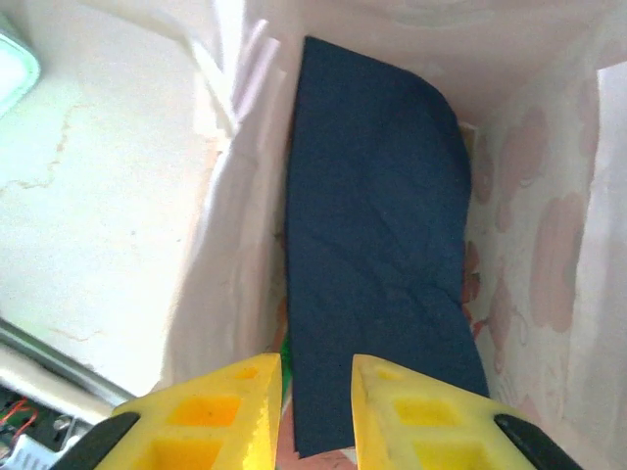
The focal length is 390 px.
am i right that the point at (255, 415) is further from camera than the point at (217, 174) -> Nope
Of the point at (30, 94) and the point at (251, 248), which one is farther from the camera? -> The point at (30, 94)
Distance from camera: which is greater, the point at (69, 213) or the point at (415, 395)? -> The point at (69, 213)
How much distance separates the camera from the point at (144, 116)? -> Approx. 382 mm
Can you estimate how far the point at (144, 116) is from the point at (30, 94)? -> Approx. 134 mm
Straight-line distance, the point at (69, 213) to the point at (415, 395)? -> Approx. 425 mm
